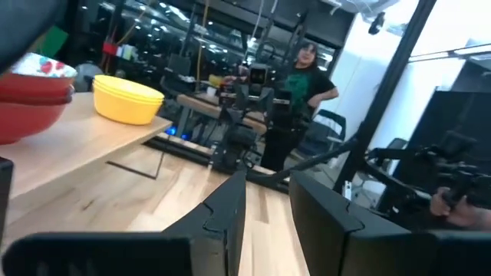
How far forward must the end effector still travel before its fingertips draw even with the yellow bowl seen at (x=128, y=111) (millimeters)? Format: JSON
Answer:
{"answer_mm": 320}
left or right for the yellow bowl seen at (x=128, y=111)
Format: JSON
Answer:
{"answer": "left"}
